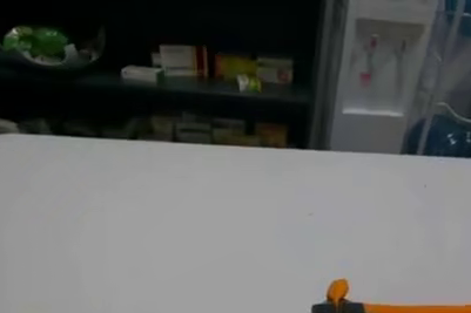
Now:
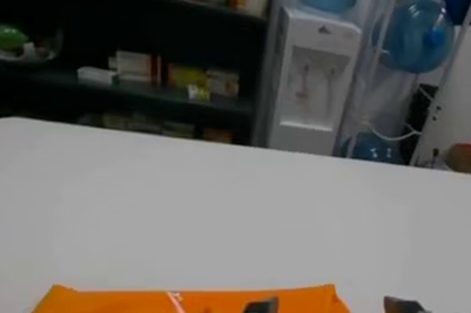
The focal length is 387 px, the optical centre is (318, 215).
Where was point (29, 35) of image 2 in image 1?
[70, 37]
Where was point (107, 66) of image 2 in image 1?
[151, 63]
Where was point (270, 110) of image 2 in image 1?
[330, 98]
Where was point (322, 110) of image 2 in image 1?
[391, 92]
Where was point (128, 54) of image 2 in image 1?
[172, 48]
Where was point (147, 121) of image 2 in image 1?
[196, 120]
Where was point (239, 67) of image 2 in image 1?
[292, 51]
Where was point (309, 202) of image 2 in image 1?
[446, 242]
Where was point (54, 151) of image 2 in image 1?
[51, 183]
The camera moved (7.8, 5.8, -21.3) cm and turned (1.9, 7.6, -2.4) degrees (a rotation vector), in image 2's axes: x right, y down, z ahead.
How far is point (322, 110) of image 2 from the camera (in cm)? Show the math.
In image 1: (391, 92)
Lens distortion: small
Without the rotation = (391, 92) rotated by (-1.9, -7.6, 2.4) degrees = (343, 110)
Shift in x = 343 - 322 = 21 px
Pixels from centre = 343 - 318 = 25 px
Depth = (focal length * move right - pixels from centre * move ahead) / shift = (387 * 7.8 - 25 * (-21.3)) / 21 = (3018.6 - (-532.5)) / 21 = 3551.1 / 21 = 169.1 cm
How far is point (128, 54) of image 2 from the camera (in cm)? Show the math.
In image 1: (172, 48)
Lens distortion: small
Without the rotation = (172, 48) rotated by (-1.9, -7.6, 2.4) degrees = (120, 46)
Shift in x = 120 - 128 = -8 px, too small to triangulate
Depth by eye ≈ 161.2 cm
